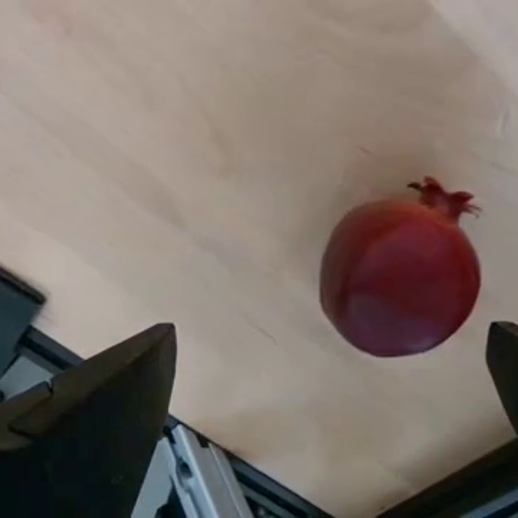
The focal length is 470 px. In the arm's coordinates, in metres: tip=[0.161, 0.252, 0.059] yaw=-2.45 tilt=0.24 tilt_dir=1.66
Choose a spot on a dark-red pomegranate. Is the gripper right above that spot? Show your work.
Dark-red pomegranate: at (399, 276)
Where the gripper would land: (336, 281)
Error right in the picture ≈ 0.017 m
Error up in the picture ≈ 0.004 m
Picture right, in the arm's axes = (cos(yaw), sin(yaw)) = (cos(-2.45), sin(-2.45)) = (-0.770, -0.638)
Picture up, in the arm's axes = (-sin(yaw), cos(yaw)) = (0.638, -0.770)
Move = error right × picture right + error up × picture up = 0.017 × (-0.770, -0.638) + 0.004 × (0.638, -0.770) = (-0.011, -0.014) m
Goal = tip + move = (0.161, 0.252) + (-0.011, -0.014) = (0.150, 0.238) m
Distance to move = √((-0.011)² + (-0.014)²) = 0.018 m
Lined up (within 0.02 m)? 0.018 < 0.02, so yes
